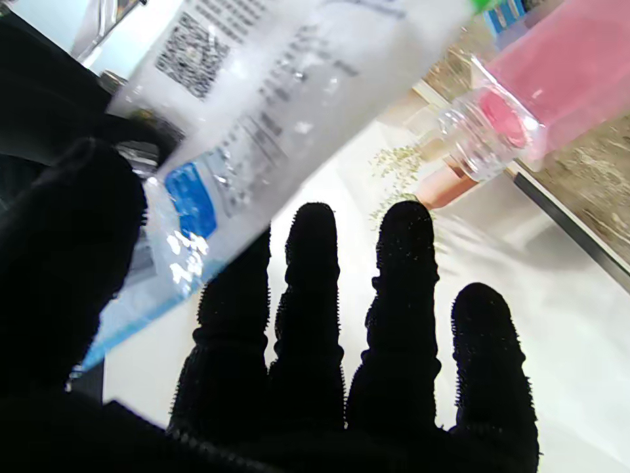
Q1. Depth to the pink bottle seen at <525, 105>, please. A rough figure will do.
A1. Somewhere near 7 inches.

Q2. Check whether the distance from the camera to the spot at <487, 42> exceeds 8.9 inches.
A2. Yes.

